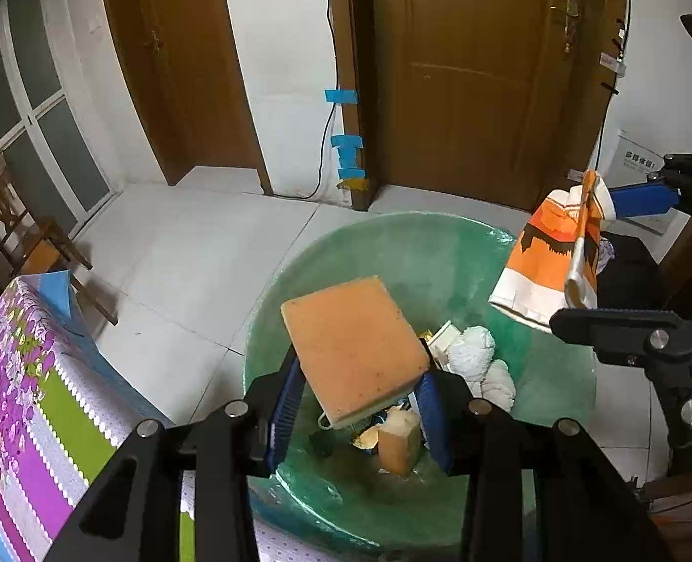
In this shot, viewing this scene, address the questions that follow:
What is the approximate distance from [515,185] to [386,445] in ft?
4.475

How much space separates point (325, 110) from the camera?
3.492 ft

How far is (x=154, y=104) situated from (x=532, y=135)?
2.061 metres

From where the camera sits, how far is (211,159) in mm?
1832

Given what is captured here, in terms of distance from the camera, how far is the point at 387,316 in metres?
0.117

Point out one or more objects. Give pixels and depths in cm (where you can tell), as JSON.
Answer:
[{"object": "taped cable", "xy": [344, 150]}, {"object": "orange sponge", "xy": [351, 346], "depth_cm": 10.9}, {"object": "green plastic-lined bin", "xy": [406, 245], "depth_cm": 27.9}]

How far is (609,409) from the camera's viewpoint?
25.99 inches

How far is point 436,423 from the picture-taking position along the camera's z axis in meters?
0.079

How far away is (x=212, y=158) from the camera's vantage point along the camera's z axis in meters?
1.823

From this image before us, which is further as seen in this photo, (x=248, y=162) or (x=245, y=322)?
(x=248, y=162)

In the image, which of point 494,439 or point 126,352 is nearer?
point 494,439

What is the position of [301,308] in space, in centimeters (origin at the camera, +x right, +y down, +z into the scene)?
(-1.7, 1.1, 11.9)

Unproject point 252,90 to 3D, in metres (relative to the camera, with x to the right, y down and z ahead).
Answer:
(-0.405, -0.801, 1.080)

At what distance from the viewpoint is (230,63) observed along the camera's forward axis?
0.992m

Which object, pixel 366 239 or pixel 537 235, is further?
pixel 366 239

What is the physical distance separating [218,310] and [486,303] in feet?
3.580

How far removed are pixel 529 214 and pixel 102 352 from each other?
6.963ft

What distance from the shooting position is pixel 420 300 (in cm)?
32.3
